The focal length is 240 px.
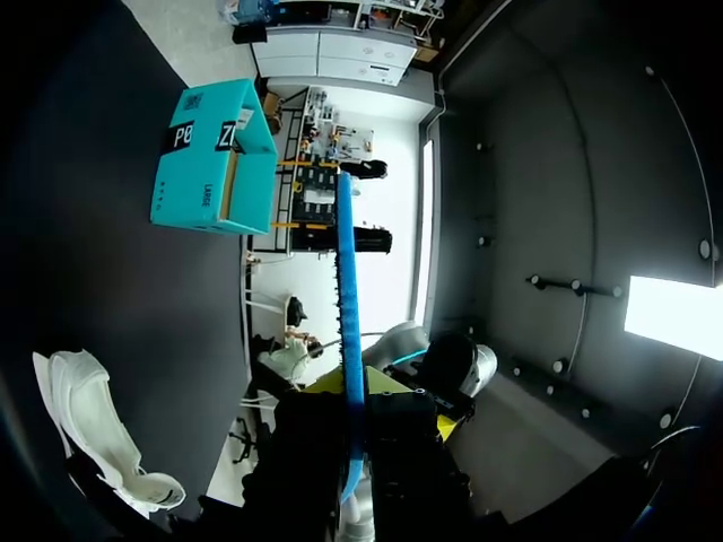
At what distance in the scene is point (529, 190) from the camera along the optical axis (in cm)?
207.6

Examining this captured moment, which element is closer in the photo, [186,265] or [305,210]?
[186,265]

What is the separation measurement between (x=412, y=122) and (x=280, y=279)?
320.6 cm

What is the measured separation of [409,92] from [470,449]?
5.284 m

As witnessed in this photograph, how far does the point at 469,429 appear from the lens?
9.171 ft

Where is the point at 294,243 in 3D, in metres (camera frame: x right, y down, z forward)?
(-0.748, -0.389, 2.664)

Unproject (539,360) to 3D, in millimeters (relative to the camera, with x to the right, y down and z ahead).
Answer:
(1900, 882, 1873)

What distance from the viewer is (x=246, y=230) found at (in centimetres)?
52.5

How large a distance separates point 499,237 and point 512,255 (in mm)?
345

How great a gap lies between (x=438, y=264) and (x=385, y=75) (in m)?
2.679

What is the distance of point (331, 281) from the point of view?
3.222 m

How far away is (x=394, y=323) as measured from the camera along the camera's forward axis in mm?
3485

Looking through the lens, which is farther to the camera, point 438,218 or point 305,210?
point 438,218

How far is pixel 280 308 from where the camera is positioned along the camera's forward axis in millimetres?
2792

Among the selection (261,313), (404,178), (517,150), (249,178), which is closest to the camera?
(249,178)

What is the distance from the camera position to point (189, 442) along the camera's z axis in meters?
0.359

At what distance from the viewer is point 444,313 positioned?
10.537 feet

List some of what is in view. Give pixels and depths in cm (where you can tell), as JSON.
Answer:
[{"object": "insole", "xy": [347, 306], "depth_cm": 8.8}, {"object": "shoebox", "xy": [209, 158], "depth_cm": 30.1}, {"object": "shoe", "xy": [96, 434]}]
